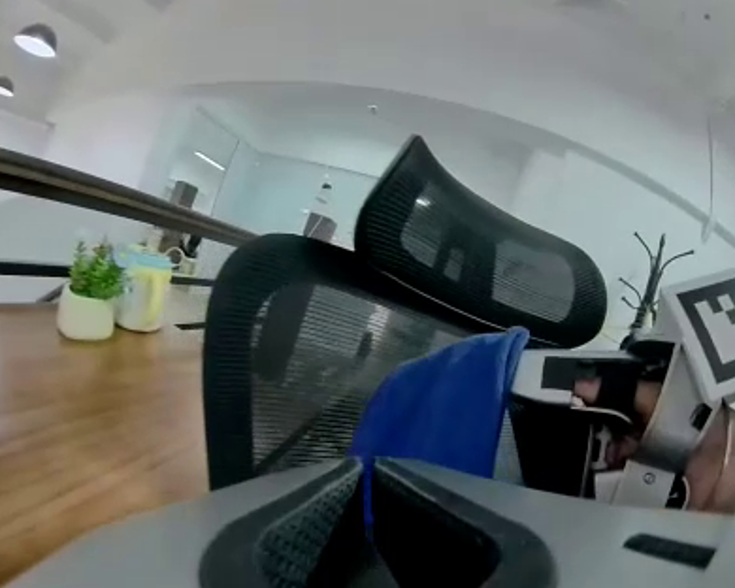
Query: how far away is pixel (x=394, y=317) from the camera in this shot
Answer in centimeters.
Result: 27 cm
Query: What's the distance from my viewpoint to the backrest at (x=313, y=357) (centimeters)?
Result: 24 cm
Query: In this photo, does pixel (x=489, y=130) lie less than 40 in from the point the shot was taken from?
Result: no
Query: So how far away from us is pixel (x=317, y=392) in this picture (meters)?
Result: 0.24 m
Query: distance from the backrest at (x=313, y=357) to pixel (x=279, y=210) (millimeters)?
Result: 4215 mm
